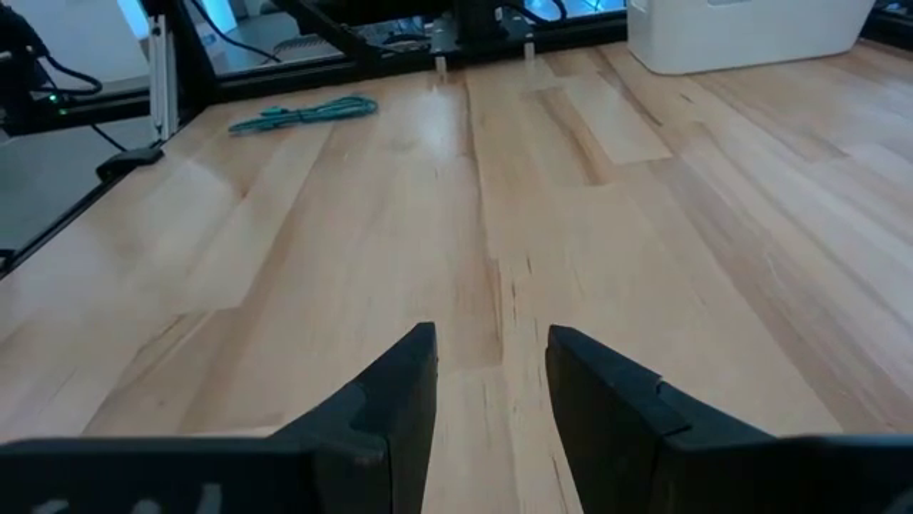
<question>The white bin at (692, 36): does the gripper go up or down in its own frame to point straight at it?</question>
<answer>up</answer>
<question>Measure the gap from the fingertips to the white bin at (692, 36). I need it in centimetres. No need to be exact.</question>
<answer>43 centimetres</answer>
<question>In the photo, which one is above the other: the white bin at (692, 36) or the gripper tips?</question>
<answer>the white bin at (692, 36)</answer>
